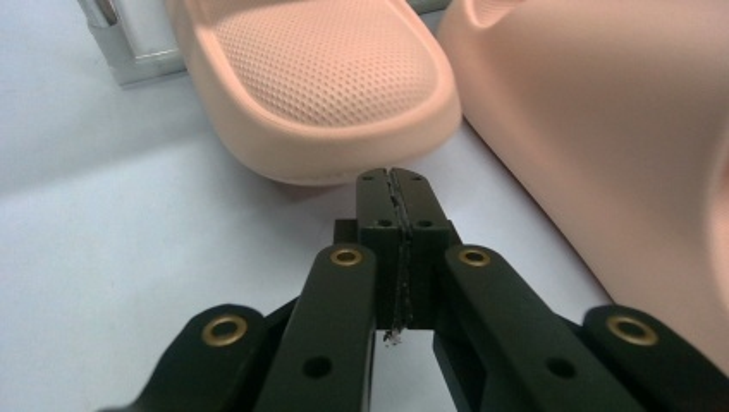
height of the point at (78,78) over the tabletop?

Its height is 0.0 centimetres.

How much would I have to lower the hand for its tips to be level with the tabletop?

I'd estimate 2.8 centimetres.

